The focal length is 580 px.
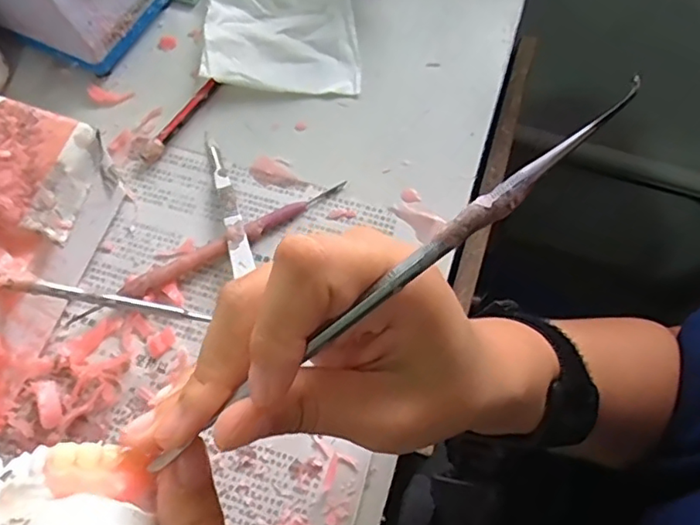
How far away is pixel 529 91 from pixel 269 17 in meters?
0.656

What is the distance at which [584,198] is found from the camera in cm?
112.7

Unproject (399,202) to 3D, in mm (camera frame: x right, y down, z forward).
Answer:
(30, -37, 354)

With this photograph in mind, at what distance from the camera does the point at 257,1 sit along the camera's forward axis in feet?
1.350

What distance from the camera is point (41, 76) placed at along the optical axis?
387 mm

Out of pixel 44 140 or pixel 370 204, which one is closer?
pixel 44 140

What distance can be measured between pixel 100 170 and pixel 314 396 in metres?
0.210

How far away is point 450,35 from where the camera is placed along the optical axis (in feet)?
1.370

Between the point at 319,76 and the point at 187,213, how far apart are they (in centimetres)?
12.9

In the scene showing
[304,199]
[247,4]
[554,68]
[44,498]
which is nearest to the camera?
[44,498]

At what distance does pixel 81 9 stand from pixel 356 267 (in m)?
0.306

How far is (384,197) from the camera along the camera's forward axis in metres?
0.354

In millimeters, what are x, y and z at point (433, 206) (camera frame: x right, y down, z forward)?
(50, -34, 353)

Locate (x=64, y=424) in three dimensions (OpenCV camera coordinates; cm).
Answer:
(-14.3, 8.1, 28.9)

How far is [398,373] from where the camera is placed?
0.182 meters

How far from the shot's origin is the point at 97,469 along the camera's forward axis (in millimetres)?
168

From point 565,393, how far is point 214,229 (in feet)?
0.678

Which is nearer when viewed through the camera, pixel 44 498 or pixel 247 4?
pixel 44 498

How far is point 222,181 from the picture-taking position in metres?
0.346

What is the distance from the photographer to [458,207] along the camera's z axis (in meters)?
0.354

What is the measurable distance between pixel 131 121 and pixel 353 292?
27.9cm

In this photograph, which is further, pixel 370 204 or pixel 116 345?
pixel 370 204

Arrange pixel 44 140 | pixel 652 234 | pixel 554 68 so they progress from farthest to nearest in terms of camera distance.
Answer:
pixel 652 234 > pixel 554 68 > pixel 44 140
